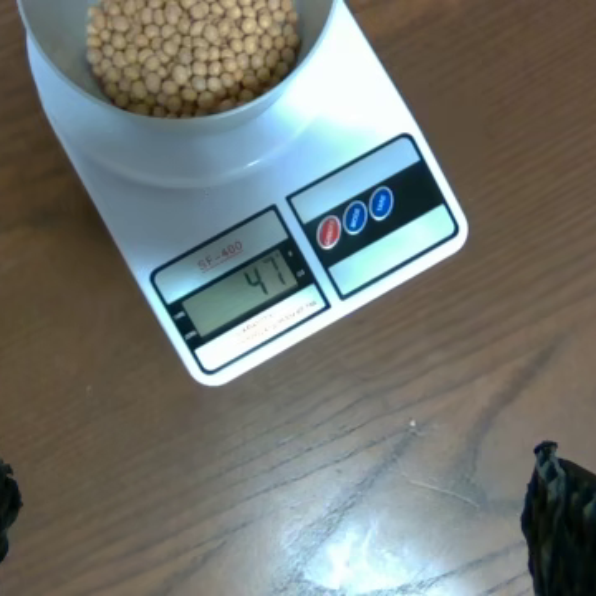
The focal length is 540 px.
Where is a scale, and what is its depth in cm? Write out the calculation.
Location: (278, 207)
Opposite edges: (97, 206), (373, 55)
Span in pixels = √((373 − 97)² + (206 − 55)²) = 315 px
Actual span ≈ 14.9 cm
Depth = focal length × actual span ÷ span in pixels = 540 × 14.9 ÷ 315 = 25.5 cm
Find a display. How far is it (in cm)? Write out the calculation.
Location: (264, 278)
Opposite edges: (190, 320), (287, 266)
Span in pixels = √((287 − 190)² + (320 − 266)²) = 111 px
Actual span ≈ 5.1 cm
Depth = focal length × actual span ÷ span in pixels = 540 × 5.1 ÷ 111 = 24.8 cm
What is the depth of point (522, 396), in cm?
26.8
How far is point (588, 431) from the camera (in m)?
0.268
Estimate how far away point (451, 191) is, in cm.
25.7
